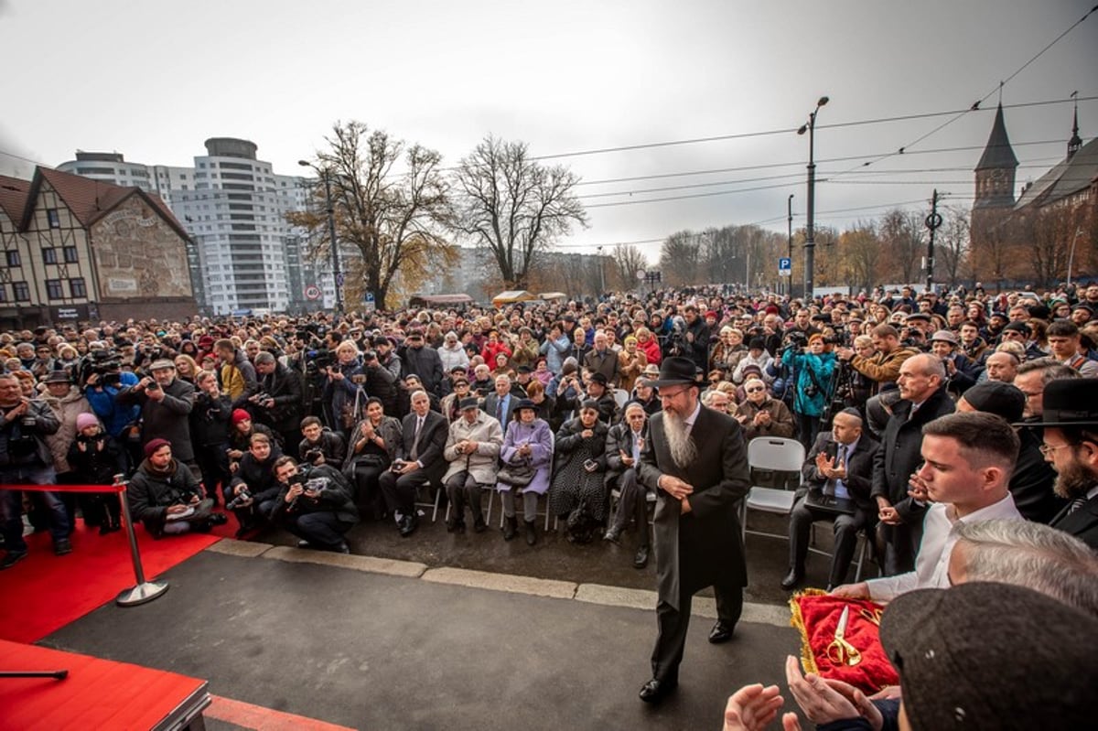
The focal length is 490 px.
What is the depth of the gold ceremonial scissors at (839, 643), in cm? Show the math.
Edges: (844, 607), (858, 664)
Physical span across the line of sight ≈ 25.0 cm
Span in pixels = √((858 - 844)² + (664 - 607)²) = 59 px
Depth = focal length · physical span / span in pixels = 490 · 25.0 / 59 = 207.6 cm
